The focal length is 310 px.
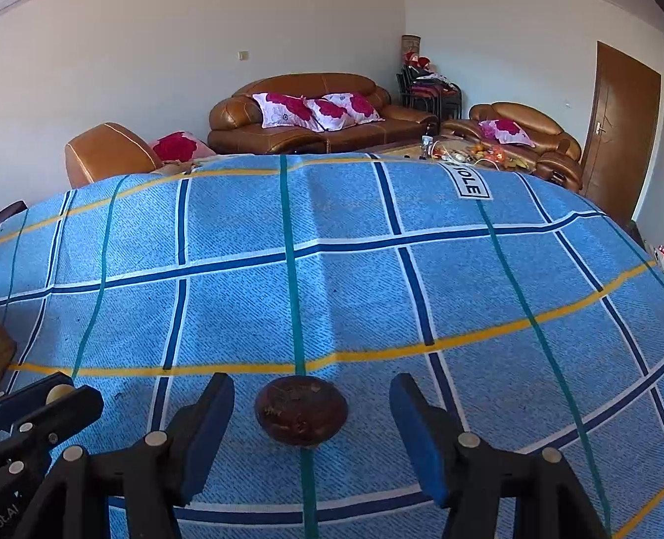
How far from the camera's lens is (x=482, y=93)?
2905mm

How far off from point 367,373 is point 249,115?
7.525 feet

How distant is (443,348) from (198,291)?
6.19 inches

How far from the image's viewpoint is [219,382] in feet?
0.323

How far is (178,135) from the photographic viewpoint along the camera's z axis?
1596 millimetres

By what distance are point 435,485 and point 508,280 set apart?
16.4 centimetres

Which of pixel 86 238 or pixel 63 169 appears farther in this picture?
pixel 63 169

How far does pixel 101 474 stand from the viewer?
4.8 cm

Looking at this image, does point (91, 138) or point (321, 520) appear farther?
point (91, 138)

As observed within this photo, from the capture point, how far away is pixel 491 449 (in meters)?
0.066

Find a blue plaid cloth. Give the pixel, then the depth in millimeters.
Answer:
(406, 306), 176 millimeters

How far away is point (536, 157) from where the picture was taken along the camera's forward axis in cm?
220.3

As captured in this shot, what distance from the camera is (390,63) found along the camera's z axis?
317.1 centimetres

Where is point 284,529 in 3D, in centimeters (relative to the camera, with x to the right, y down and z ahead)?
(-1.7, 10.5, 8.8)

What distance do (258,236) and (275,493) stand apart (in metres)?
0.156

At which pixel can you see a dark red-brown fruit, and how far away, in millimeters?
(302, 416), 110 millimeters

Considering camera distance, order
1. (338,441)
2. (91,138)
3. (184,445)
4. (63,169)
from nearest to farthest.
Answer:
(184,445) → (338,441) → (91,138) → (63,169)

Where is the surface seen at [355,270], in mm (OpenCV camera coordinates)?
(15, 0, 193)

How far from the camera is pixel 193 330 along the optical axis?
0.167 metres
